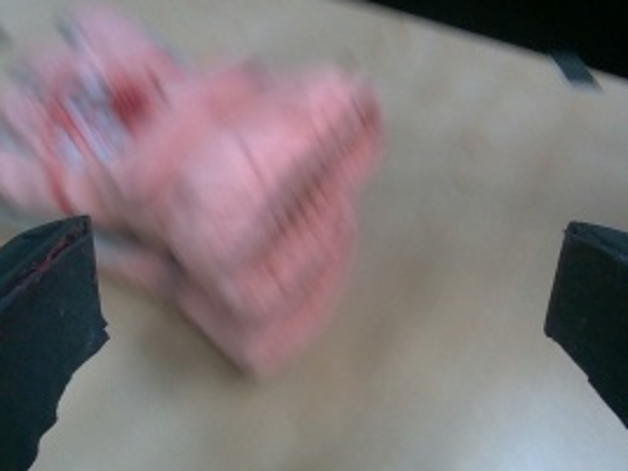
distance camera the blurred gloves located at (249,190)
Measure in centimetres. The depth is 16.8 centimetres.
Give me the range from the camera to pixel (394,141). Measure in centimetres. The depth is 33.0 centimetres.
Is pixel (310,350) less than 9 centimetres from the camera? No.
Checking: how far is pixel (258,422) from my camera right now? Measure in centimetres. 19.6 centimetres.
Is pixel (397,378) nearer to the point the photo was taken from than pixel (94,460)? No.
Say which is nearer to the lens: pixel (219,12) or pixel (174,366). Pixel (174,366) is closer to the camera.
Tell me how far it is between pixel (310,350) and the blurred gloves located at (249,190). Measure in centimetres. roughly 8.5 centimetres
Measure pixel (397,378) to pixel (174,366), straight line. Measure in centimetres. Straight line: 9.3 centimetres.
